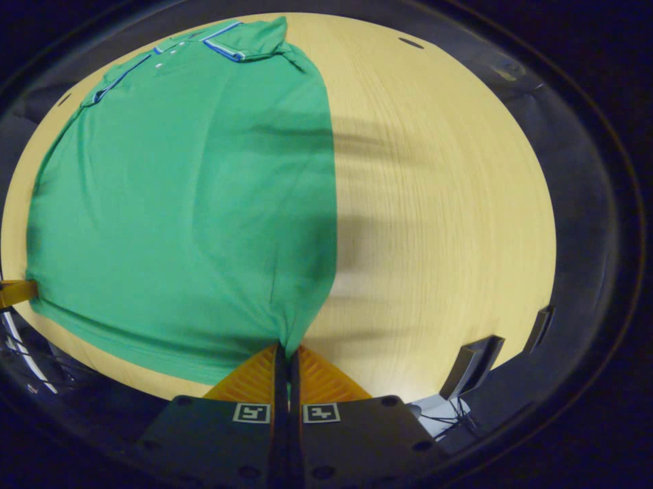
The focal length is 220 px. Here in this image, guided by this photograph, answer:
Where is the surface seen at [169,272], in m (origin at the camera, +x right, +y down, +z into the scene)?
(-0.107, 0.022, 0.121)

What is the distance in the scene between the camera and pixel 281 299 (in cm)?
13.1

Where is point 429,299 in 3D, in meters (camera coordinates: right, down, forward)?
(0.078, 0.045, 0.143)

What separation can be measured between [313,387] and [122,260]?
0.17 m

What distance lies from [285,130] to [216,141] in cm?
5.0

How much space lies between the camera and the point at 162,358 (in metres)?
0.12

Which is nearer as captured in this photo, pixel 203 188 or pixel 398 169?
pixel 203 188

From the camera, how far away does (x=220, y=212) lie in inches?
4.97

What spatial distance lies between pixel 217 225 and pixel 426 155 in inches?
6.63

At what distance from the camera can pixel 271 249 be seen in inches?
5.14

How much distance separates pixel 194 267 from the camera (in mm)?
123

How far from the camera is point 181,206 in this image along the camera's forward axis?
0.400 ft

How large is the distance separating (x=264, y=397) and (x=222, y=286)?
84 millimetres

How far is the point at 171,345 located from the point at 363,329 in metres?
0.15

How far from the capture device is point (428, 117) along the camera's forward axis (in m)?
0.15

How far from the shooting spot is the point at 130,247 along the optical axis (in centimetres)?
11.5

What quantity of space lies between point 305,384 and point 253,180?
0.14m

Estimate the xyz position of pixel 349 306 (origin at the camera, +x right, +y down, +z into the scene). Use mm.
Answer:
(16, 45, 136)

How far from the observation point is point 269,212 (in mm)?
131
